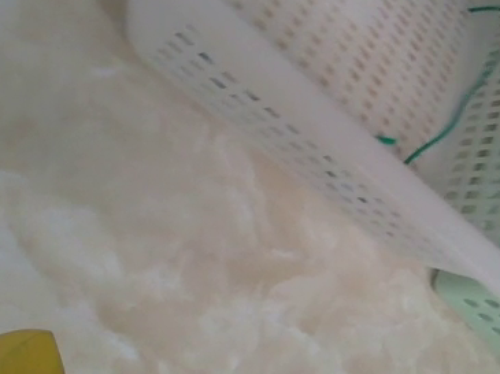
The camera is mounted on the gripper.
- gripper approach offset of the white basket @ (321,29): 24 centimetres.
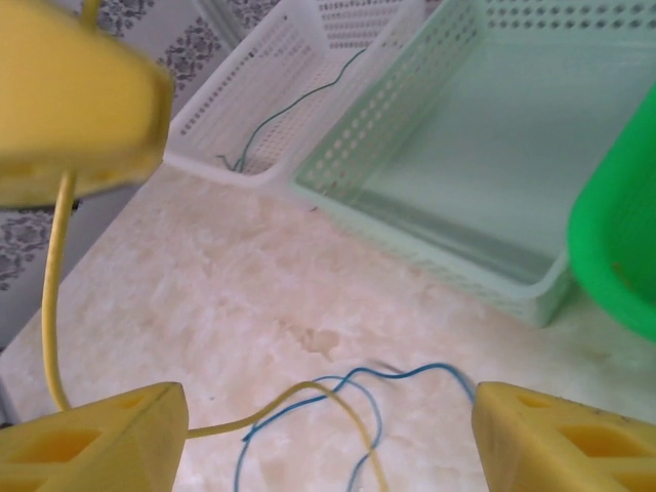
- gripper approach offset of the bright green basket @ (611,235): 14 centimetres.
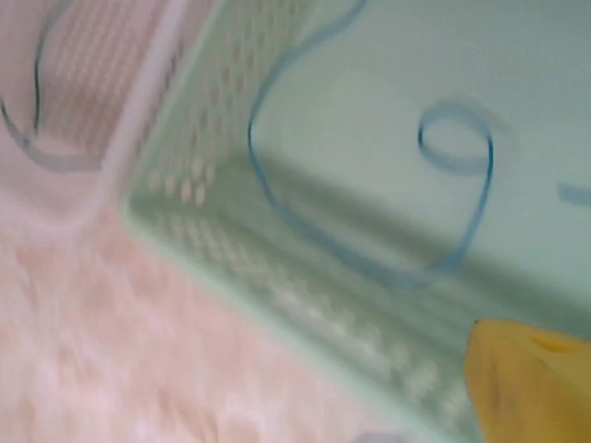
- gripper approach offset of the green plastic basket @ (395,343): 12 centimetres.
